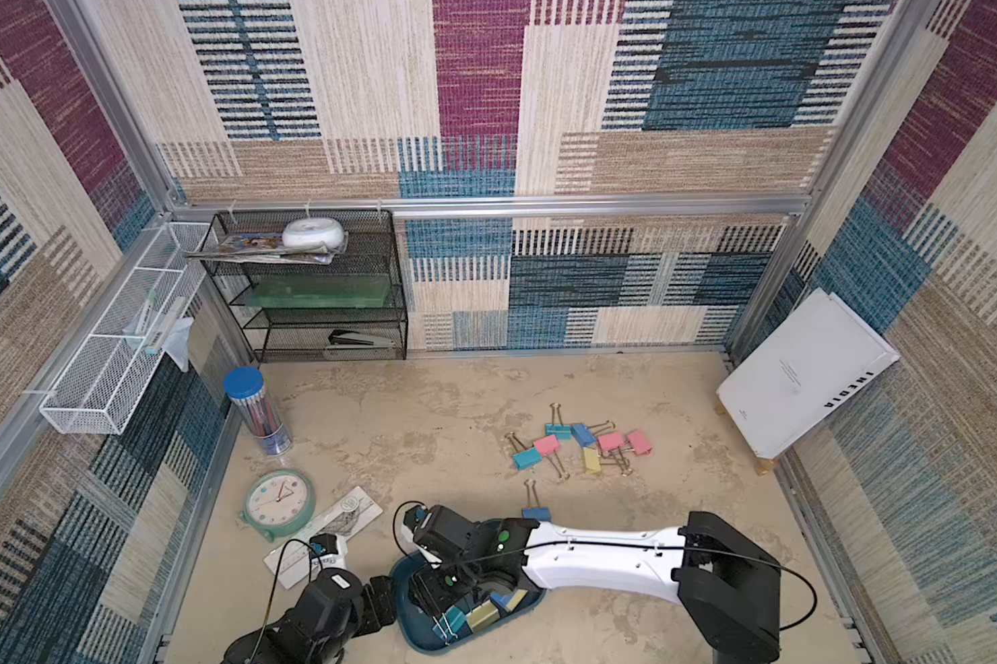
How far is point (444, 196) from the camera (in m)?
0.960
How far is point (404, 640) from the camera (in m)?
0.769
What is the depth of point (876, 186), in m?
0.830
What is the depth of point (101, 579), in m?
0.781
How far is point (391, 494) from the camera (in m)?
0.998
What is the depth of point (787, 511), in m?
0.972
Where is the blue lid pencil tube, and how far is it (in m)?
(245, 387), 0.914 m
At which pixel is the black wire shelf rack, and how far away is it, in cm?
(311, 283), 108.5 cm
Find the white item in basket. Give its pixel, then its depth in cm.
(176, 344), 79.1 cm
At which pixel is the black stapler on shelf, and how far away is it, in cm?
(338, 337), 112.3 cm
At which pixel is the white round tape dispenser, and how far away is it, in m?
(307, 232), 0.914 m
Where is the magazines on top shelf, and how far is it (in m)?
(299, 243), 0.885 m
